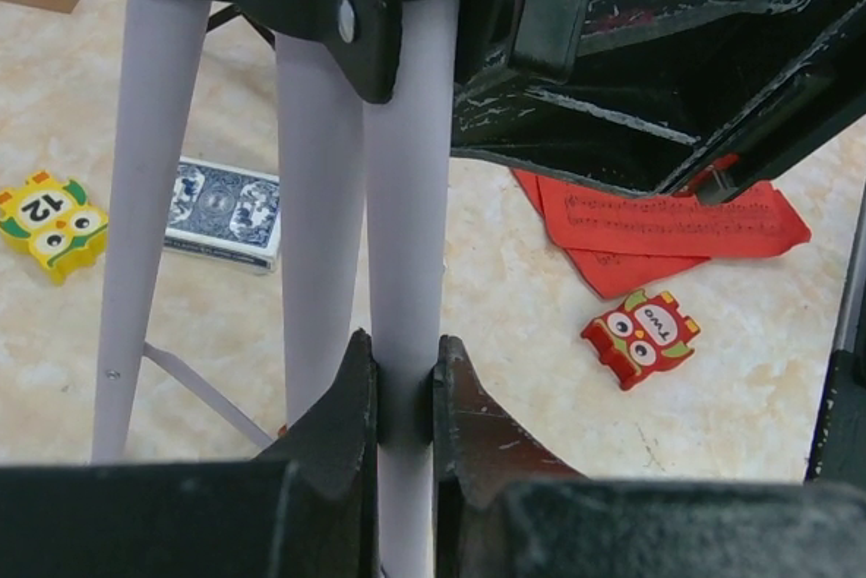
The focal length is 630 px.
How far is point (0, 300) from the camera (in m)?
0.369
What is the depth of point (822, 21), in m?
0.123
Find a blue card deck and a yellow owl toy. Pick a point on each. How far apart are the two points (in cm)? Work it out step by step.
Blue card deck: at (223, 226), depth: about 40.3 cm
Yellow owl toy: at (51, 224), depth: about 38.1 cm
Difference across the image: about 9.8 cm
Depth difference = 40.3 - 38.1 = 2.2 cm
Total distance = sqrt(difference across the image^2 + depth difference^2) = sqrt(9.8^2 + 2.2^2) = 10.0 cm
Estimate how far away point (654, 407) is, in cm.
40.6
